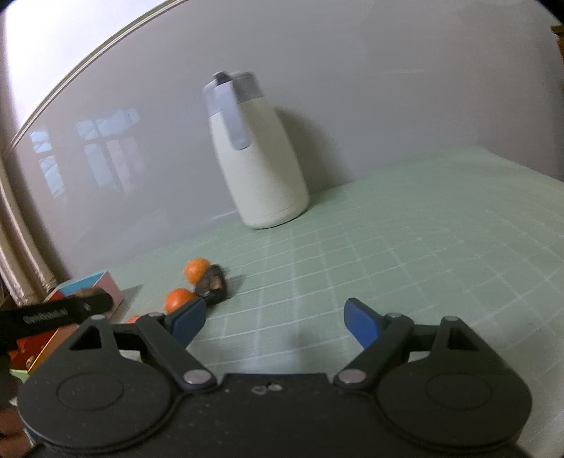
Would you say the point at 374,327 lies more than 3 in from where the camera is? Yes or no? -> Yes
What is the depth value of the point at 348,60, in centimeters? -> About 41.7 cm
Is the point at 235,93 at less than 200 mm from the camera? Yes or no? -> No
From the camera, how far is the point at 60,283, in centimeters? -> About 70.8 cm
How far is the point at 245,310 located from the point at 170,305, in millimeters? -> About 81 mm
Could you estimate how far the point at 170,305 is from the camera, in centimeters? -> About 25.8 cm
